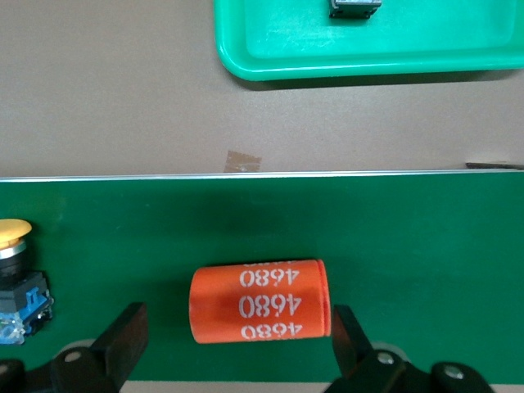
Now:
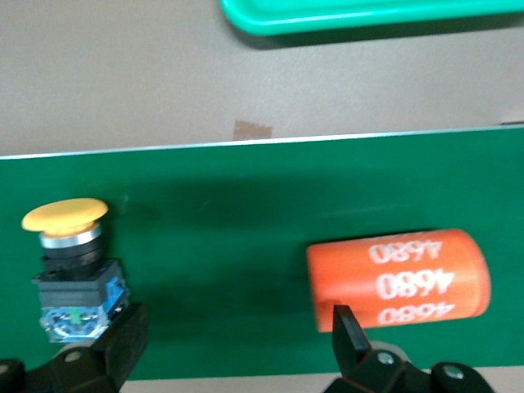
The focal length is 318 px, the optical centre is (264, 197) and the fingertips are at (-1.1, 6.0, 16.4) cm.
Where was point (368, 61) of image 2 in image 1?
[350, 105]
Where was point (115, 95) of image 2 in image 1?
[123, 124]
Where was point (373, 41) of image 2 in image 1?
[355, 87]
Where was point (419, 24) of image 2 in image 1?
[397, 74]
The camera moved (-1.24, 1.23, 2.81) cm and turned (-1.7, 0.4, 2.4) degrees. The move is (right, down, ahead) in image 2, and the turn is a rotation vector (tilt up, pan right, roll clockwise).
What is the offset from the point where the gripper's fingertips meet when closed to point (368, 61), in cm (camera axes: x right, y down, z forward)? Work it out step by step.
Same point in image 1: (350, 105)
Lens distortion: small
With the camera's turn undone = (350, 105) rotated by (1.7, -0.4, -2.4) degrees = (344, 91)
Parallax in y = 91 - 61 = 30 px
Pixels from centre = 91 - 197 = -106 px
Depth = (focal length * move down - pixels from centre * move ahead) / parallax = (318 * 1.23 - (-106) * 2.81) / 30 = (391.14 - (-297.86)) / 30 = 689 / 30 = 23.0 cm
Right of the camera = (x - centre x) * depth / focal length = (368 - 264) * 23.0 / 318 = 7.5 cm
Down from the camera = (y - centre y) * depth / focal length = (61 - 197) * 23.0 / 318 = -9.8 cm
Offset = (right, down, depth) - fingertips = (7.5, -9.8, 23.0) - (-1.1, 6.0, 16.4) = (8.6, -15.8, 6.6) cm
Would closing now pinch that exact spot? no
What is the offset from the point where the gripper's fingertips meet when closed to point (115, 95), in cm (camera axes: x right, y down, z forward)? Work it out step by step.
Same point in image 1: (123, 124)
Lens distortion: small
With the camera's turn undone = (123, 124) rotated by (1.7, -0.4, -2.4) degrees = (116, 120)
Parallax in y = 120 - 95 = 25 px
Pixels from centre = 120 - 197 = -77 px
Depth = (focal length * move down - pixels from centre * move ahead) / parallax = (318 * 1.23 - (-77) * 2.81) / 25 = (391.14 - (-216.37)) / 25 = 607.51 / 25 = 24.3 cm
Right of the camera ~ -11.5 cm
Down from the camera ~ -7.9 cm
Offset = (right, down, depth) - fingertips = (-11.5, -7.9, 24.3) - (-1.1, 6.0, 16.4) = (-10.4, -13.9, 7.9) cm
Would closing now pinch that exact spot? no
